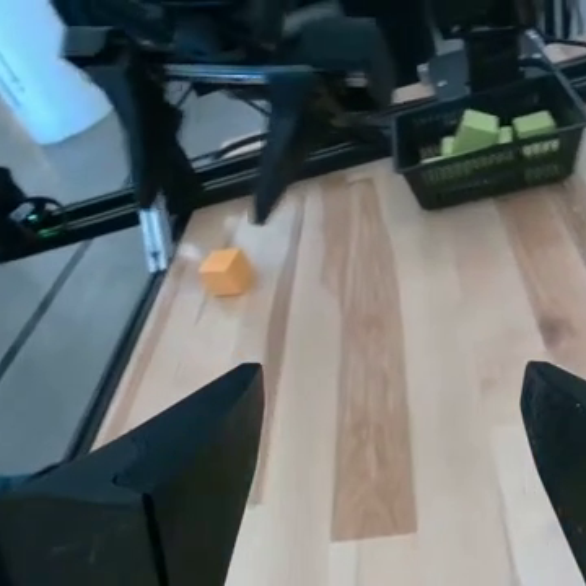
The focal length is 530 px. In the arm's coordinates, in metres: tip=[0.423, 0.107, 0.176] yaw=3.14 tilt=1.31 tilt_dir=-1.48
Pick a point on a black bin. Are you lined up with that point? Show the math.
Black bin: at (524, 163)
Going straight down, the gripper lands: below the picture
Offset right in the picture ≈ 0.098 m
Offset up in the picture ≈ 0.328 m
Picture right, in the arm's axes = (cos(yaw), sin(yaw)) = (cos(3.14), sin(3.14)) = (-1.000, 0.002)
Picture up, in the arm's axes = (-sin(yaw), cos(yaw)) = (-0.002, -1.000)
Move = offset right · picture right + offset up · picture up = 0.098 · (-1.000, 0.002) + 0.328 · (-0.002, -1.000) = (-0.099, -0.328) m
Goal = tip + move = (0.423, 0.107) + (-0.099, -0.328) = (0.324, -0.221) m
Length of the move = √((-0.099)² + (-0.328)²) = 0.343 m
Lined up (within 0.02 m)? 0.343 ≥ 0.02, so no
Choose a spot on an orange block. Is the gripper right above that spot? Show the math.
Orange block: at (228, 277)
Going straight down, the gripper lands: below the picture
Offset right in the picture ≈ -0.160 m
Offset up in the picture ≈ 0.292 m
Picture right, in the arm's axes = (cos(yaw), sin(yaw)) = (cos(3.14), sin(3.14)) = (-1.000, 0.002)
Picture up, in the arm's axes = (-sin(yaw), cos(yaw)) = (-0.002, -1.000)
Move = offset right · picture right + offset up · picture up = -0.160 · (-1.000, 0.002) + 0.292 · (-0.002, -1.000) = (0.159, -0.292) m
Goal = tip + move = (0.423, 0.107) + (0.159, -0.292) = (0.582, -0.185) m
Length of the move = √(0.159² + (-0.292)²) = 0.332 m
Lined up (within 0.02 m)? 0.332 ≥ 0.02, so no
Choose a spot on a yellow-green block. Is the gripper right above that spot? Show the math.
Yellow-green block: at (477, 129)
Going straight down, the gripper lands: below the picture
Offset right in the picture ≈ 0.073 m
Offset up in the picture ≈ 0.374 m
Picture right, in the arm's axes = (cos(yaw), sin(yaw)) = (cos(3.14), sin(3.14)) = (-1.000, 0.002)
Picture up, in the arm's axes = (-sin(yaw), cos(yaw)) = (-0.002, -1.000)
Move = offset right · picture right + offset up · picture up = 0.073 · (-1.000, 0.002) + 0.374 · (-0.002, -1.000) = (-0.074, -0.374) m
Goal = tip + move = (0.423, 0.107) + (-0.074, -0.374) = (0.349, -0.267) m
Length of the move = √((-0.074)² + (-0.374)²) = 0.381 m
Lined up (within 0.02 m)? 0.381 ≥ 0.02, so no
